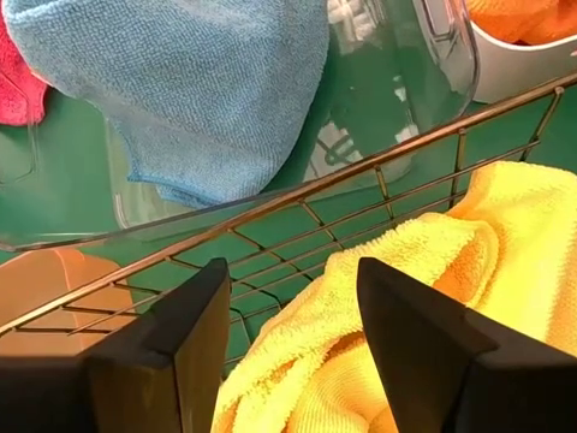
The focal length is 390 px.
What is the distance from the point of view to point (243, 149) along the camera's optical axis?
22.0 centimetres

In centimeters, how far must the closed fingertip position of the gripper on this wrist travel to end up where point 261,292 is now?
15.8

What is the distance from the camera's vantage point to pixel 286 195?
13.9 centimetres

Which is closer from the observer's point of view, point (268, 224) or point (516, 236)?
point (516, 236)

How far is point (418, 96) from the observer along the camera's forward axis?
0.25m

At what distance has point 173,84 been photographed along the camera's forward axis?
0.17 m

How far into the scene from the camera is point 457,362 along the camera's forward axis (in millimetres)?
64

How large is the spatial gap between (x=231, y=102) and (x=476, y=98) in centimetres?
14.8

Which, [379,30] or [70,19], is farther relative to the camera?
[379,30]

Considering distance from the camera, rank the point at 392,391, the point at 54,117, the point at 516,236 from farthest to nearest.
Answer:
the point at 54,117 → the point at 516,236 → the point at 392,391

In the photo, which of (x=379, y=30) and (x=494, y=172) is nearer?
(x=494, y=172)

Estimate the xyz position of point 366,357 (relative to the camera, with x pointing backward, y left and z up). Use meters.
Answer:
(-0.186, -0.036, -0.066)

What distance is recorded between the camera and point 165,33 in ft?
0.52

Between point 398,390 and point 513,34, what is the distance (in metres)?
0.18

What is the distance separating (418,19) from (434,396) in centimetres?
25.1

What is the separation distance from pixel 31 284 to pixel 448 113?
1.014 feet

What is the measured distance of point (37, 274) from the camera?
25.9 centimetres

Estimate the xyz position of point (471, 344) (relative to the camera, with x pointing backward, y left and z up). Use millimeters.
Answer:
(-63, -29, -20)

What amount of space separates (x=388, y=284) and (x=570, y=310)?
11.4 centimetres

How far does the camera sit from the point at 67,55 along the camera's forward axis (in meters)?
0.14

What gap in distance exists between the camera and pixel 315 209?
261 mm

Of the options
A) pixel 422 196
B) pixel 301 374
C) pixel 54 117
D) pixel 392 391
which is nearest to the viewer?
pixel 392 391

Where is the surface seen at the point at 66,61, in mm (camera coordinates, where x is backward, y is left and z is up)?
(-147, 88, 61)

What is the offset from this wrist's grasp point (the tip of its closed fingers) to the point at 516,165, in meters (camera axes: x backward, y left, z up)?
(-0.041, -0.083, 0.037)

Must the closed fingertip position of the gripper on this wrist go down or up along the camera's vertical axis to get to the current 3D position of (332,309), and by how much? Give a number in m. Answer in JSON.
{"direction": "down", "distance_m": 0.026}

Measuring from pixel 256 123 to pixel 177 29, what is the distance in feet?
0.21

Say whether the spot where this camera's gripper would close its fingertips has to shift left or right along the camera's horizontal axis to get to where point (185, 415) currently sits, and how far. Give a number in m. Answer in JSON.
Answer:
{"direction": "left", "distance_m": 0.019}
